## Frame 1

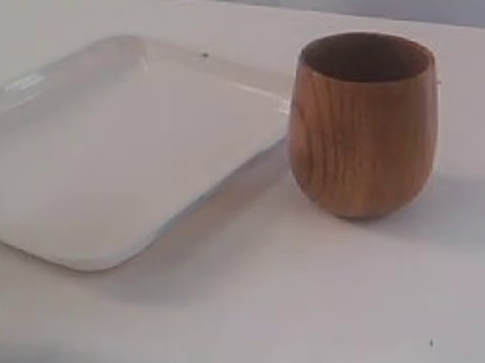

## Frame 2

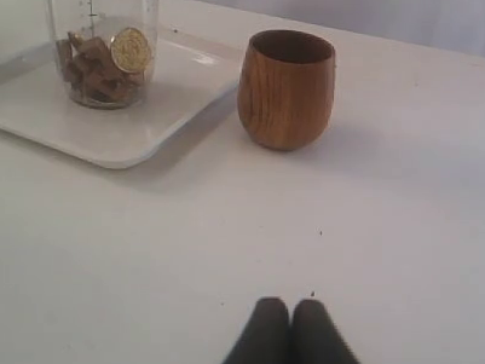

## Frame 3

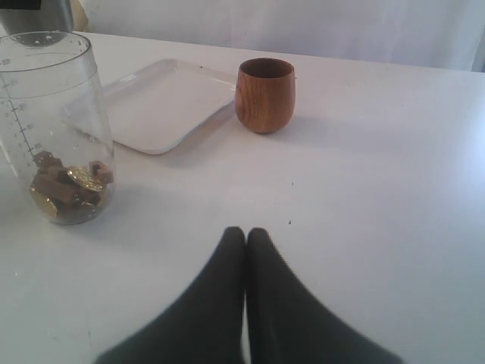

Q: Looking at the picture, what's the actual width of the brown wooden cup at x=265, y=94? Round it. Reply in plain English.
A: It measures about 7 cm.
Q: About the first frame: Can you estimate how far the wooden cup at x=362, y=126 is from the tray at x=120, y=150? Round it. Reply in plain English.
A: About 16 cm.
